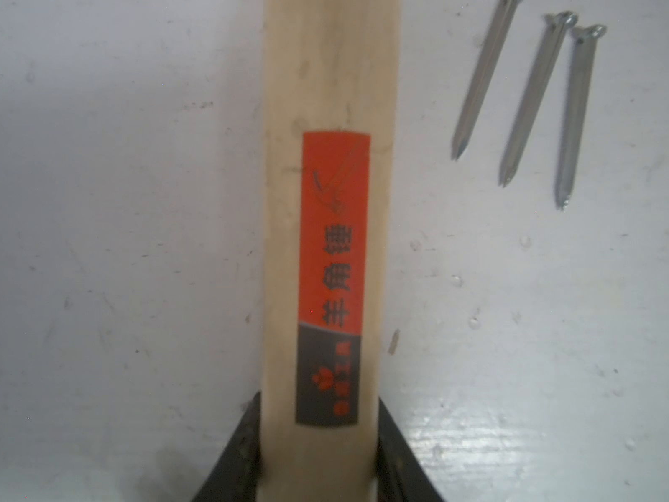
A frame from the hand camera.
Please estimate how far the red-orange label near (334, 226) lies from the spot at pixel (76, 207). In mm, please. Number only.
103

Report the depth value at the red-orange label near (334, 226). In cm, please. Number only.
6.3

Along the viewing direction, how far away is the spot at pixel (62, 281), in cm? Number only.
9.6

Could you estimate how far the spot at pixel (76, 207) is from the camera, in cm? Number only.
9.8

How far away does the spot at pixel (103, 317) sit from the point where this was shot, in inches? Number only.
3.8

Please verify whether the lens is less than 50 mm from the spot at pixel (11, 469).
No.

